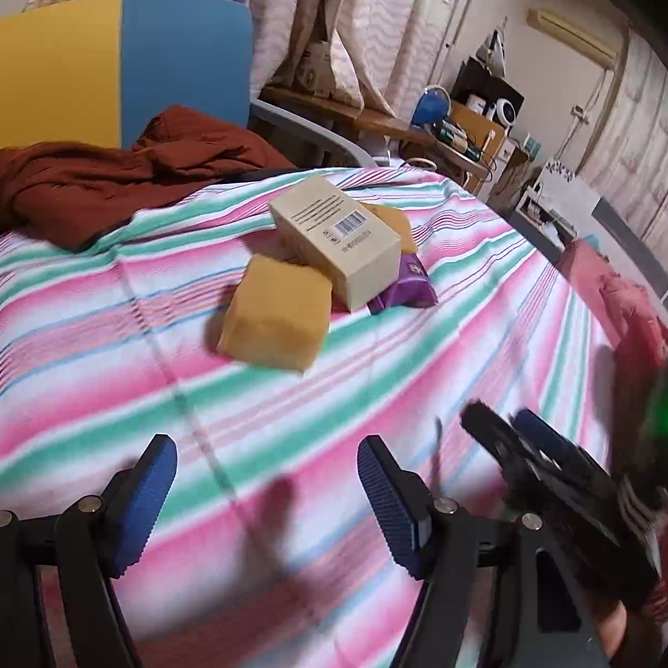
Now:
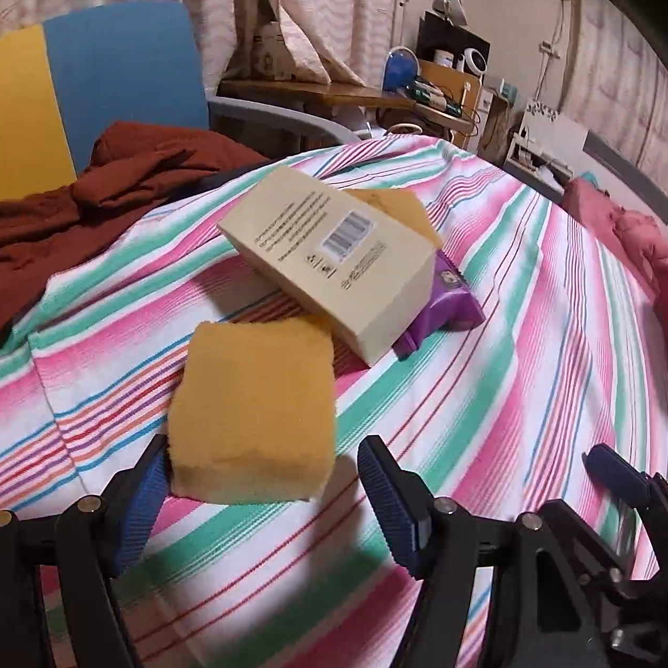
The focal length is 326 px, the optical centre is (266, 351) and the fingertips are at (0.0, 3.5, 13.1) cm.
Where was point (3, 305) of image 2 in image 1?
[98, 220]
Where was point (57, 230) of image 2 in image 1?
[134, 180]
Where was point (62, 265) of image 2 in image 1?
[145, 205]
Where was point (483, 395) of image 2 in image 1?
[427, 346]
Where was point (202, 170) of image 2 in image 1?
[250, 164]
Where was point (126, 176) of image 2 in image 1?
[198, 154]
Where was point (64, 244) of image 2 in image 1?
[138, 192]
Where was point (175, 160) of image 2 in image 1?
[234, 152]
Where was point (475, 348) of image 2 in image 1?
[426, 319]
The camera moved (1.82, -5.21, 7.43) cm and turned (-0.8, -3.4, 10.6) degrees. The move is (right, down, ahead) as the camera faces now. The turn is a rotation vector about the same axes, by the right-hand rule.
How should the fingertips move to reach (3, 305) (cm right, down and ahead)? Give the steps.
Match in image 1: (98, 220)
Lens distortion: too large to triangulate
Depth by eye ≈ 14.1 cm
Right of the camera ≈ -15.2 cm
Down from the camera ≈ -2.6 cm
From the fingertips = (right, down, depth) − fingertips = (-15.2, -2.6, 14.1) − (0.0, 3.5, 13.1) = (-15.2, -6.1, 1.0) cm
Is that point where the fingertips would close? no
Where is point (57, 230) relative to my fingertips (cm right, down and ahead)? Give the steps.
Match in image 1: (134, 180)
Lens distortion: too large to triangulate
Depth by eye ≈ 19.8 cm
Right of the camera ≈ -15.9 cm
Down from the camera ≈ -9.2 cm
From the fingertips = (right, down, depth) − fingertips = (-15.9, -9.2, 19.8) − (0.0, 3.5, 13.1) = (-15.9, -12.7, 6.7) cm
Is that point where the fingertips would close? no
